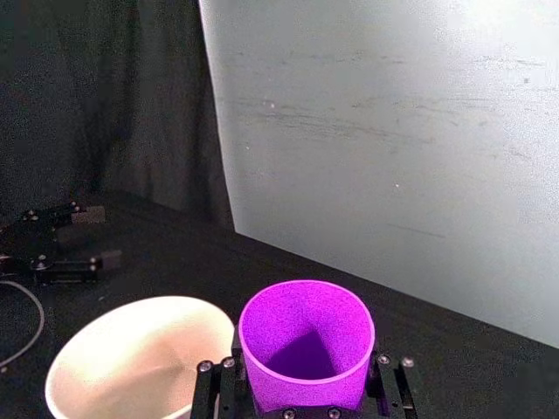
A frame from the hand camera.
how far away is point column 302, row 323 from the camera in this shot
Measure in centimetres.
Approximately 16.2 centimetres
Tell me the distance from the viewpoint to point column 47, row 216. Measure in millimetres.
Approximately 366 millimetres
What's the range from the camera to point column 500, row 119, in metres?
Approximately 0.568 metres
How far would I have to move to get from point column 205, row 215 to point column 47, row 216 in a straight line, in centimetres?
Approximately 58.3 centimetres
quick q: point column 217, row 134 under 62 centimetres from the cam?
No
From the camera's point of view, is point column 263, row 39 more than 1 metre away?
No
